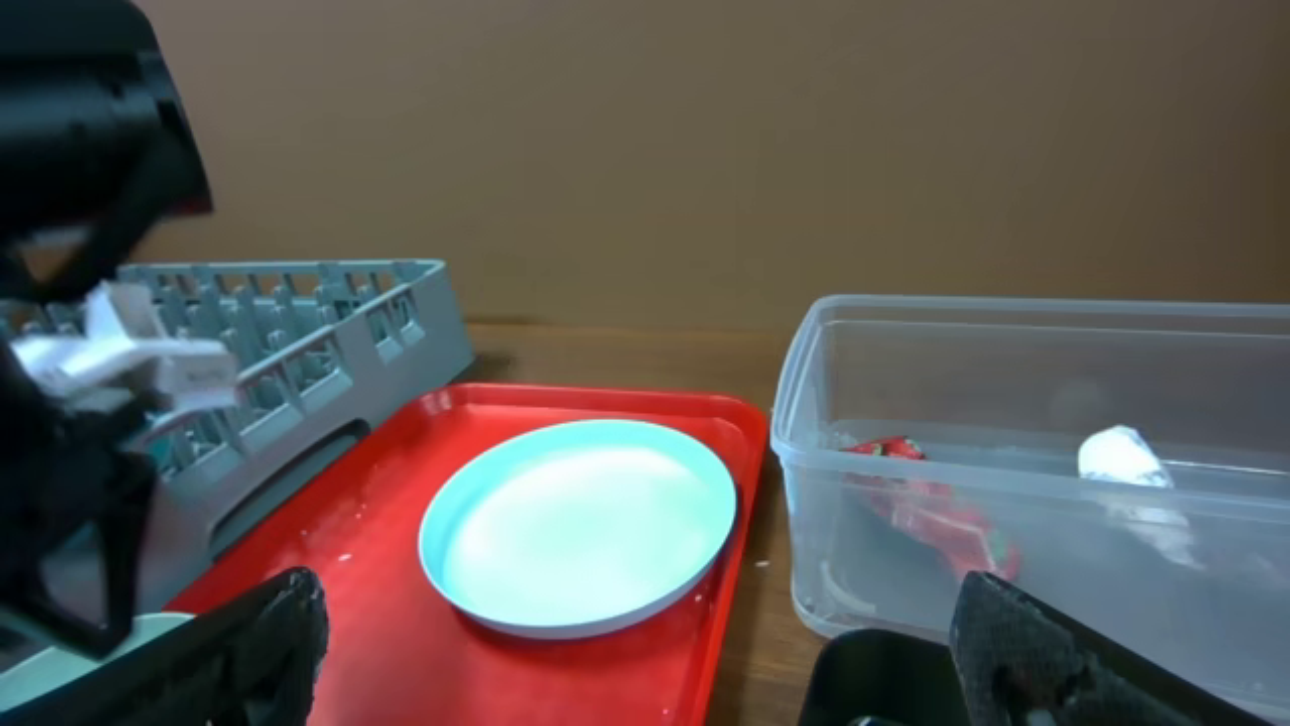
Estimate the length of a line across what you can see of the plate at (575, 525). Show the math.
Real size ≈ 17.9 cm
Opposite edges: (422, 565), (734, 493)
Size in pixels = √((734 − 422)² + (565 − 493)²) = 320 px
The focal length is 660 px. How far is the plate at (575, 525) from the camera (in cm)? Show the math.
Distance from the camera = focal length × real size ÷ size in pixels = 660 × 17.9 ÷ 320 = 36.9 cm
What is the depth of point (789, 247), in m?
0.584
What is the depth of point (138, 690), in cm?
6.1
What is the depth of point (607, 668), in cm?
30.3
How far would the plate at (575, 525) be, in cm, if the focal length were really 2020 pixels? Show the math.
Distance from the camera = focal length × real size ÷ size in pixels = 2020 × 17.9 ÷ 320 = 113.0 cm
